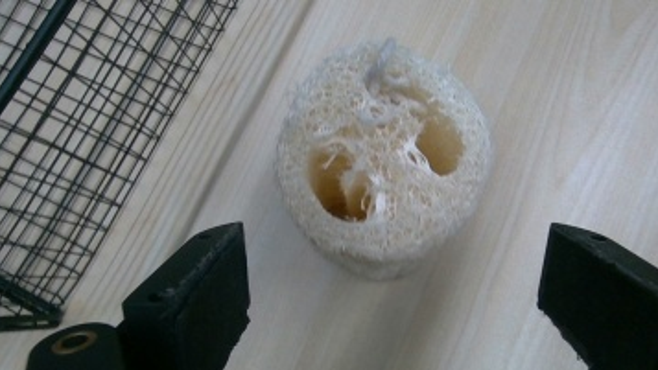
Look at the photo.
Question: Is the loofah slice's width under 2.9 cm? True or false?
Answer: false

